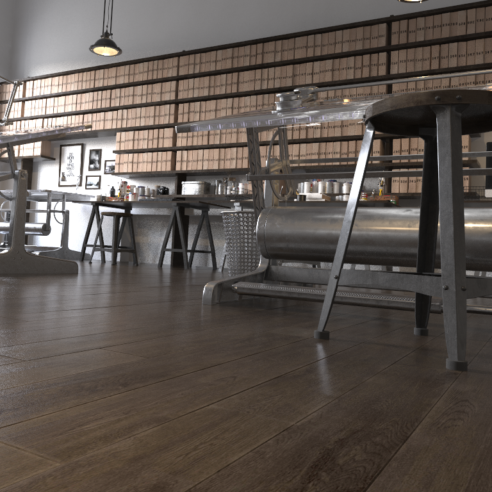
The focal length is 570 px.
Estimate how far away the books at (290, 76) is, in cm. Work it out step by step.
Edges: (289, 64), (289, 86)
Real size ≈ 21.9 cm
Size in pixels = 86 − 64 = 22 px
Depth = focal length × real size / size in pixels = 570 × 21.9 / 22 = 567.4 cm
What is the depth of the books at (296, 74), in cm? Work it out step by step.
Edges: (296, 64), (296, 85)
Real size ≈ 21.7 cm
Size in pixels = 85 − 64 = 21 px
Depth = focal length × real size / size in pixels = 570 × 21.7 / 21 = 589.0 cm
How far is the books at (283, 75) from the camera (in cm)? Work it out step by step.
Edges: (283, 65), (283, 86)
Real size ≈ 21.4 cm
Size in pixels = 86 − 65 = 21 px
Depth = focal length × real size / size in pixels = 570 × 21.4 / 21 = 580.9 cm
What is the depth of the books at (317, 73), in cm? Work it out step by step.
Edges: (317, 61), (315, 83)
Real size ≈ 22.1 cm
Size in pixels = √((317 − 315)² + (83 − 61)²) = 22 px
Depth = focal length × real size / size in pixels = 570 × 22.1 / 22 = 572.6 cm
